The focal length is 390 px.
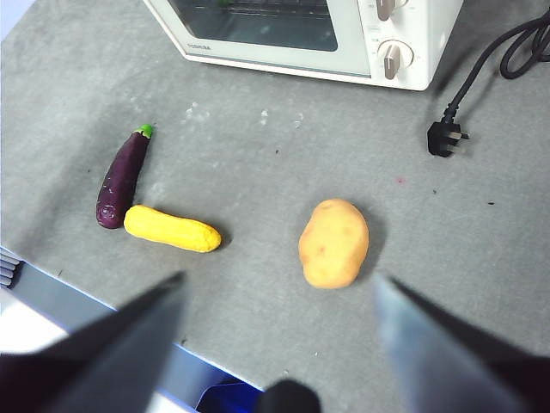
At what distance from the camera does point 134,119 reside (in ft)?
2.02

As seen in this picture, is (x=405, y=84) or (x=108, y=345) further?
(x=405, y=84)

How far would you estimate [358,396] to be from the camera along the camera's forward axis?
0.35 meters

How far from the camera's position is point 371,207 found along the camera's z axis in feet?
1.39

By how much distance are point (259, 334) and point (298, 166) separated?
0.20 m

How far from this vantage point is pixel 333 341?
1.239 ft

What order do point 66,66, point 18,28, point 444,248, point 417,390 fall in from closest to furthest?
point 417,390 < point 444,248 < point 66,66 < point 18,28

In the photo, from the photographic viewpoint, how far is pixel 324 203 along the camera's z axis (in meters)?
0.40

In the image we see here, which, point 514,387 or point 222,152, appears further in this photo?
point 222,152

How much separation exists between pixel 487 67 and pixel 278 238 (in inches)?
12.33

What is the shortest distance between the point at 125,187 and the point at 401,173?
13.93 inches

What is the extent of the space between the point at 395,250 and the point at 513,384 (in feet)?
1.10

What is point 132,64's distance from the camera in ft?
2.23

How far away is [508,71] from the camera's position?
0.43m

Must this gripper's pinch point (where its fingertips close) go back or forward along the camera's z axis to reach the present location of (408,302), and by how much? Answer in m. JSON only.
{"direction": "back", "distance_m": 0.028}

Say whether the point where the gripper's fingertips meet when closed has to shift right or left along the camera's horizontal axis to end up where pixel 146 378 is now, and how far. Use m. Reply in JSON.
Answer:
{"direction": "left", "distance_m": 0.035}

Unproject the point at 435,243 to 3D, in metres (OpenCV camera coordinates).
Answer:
(0.152, 0.038, 0.386)

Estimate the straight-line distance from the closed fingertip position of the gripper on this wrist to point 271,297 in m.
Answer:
0.29

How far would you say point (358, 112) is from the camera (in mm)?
483

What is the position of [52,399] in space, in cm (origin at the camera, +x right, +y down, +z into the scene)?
(-3.8, 3.3, 6.5)

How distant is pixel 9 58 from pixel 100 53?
0.28 meters

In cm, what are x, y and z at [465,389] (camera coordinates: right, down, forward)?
(3.9, 3.9, 8.2)

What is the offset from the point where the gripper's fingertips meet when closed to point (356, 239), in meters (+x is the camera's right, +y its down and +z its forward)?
(0.070, 0.006, 0.229)

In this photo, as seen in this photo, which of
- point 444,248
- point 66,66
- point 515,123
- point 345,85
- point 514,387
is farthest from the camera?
point 66,66

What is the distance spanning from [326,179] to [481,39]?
25.4 cm

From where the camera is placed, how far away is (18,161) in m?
0.66

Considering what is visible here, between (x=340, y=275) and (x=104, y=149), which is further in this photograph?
(x=104, y=149)
